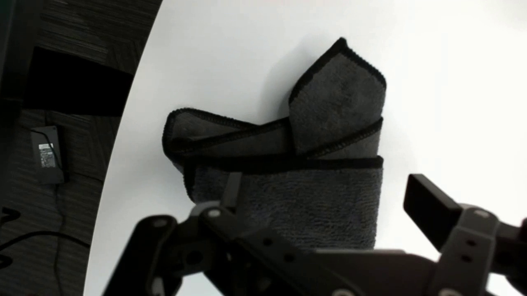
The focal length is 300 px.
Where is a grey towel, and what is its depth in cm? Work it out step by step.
Position in the image: (308, 163)
Edges: (163, 137), (378, 146)
Span in the image = √((378 - 163)² + (146 - 137)²) = 215 px
Actual span ≈ 14.5 cm
Depth = focal length · actual span / span in the image = 300 · 14.5 / 215 = 20.2 cm
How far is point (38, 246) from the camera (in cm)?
113.8
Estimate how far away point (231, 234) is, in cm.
9.8
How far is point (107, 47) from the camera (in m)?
1.06
